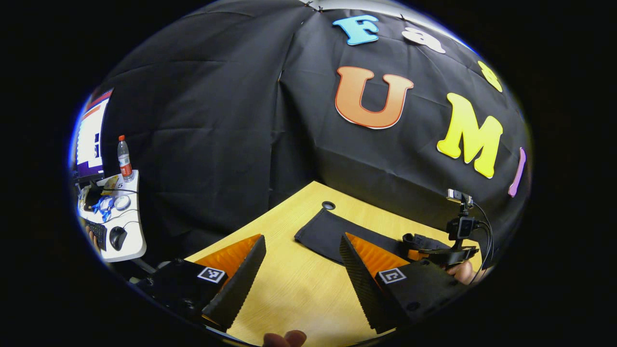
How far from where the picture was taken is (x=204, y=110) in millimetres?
454

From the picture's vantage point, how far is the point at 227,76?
429 millimetres

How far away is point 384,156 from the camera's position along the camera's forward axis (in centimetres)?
54.6

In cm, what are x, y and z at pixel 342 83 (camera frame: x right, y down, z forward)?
(14.5, -43.2, 51.3)

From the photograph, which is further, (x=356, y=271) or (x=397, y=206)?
(x=397, y=206)

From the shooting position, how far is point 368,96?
491mm

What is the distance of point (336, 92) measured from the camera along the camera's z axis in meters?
0.540

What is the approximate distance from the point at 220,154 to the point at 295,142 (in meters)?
0.355

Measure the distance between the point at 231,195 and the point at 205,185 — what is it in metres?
0.145

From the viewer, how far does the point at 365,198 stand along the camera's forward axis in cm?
66.3

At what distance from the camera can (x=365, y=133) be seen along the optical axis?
551 mm

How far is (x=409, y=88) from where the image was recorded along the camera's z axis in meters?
0.399

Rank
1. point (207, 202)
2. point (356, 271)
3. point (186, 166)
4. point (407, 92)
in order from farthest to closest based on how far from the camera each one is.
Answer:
point (207, 202) > point (186, 166) > point (407, 92) > point (356, 271)

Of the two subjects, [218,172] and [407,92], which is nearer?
[407,92]

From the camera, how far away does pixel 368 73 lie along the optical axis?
44.8 centimetres

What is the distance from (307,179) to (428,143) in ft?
1.941

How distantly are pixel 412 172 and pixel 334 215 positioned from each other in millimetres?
359

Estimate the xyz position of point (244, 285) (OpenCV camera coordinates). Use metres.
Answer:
(-0.044, 0.087, 0.075)

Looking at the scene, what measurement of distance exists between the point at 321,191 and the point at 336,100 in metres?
0.448

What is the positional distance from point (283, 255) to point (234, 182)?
498 mm

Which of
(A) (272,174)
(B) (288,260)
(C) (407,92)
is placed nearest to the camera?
(B) (288,260)

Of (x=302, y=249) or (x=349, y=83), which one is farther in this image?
(x=349, y=83)

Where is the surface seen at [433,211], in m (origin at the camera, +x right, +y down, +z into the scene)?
(0.556, 0.176, 0.496)
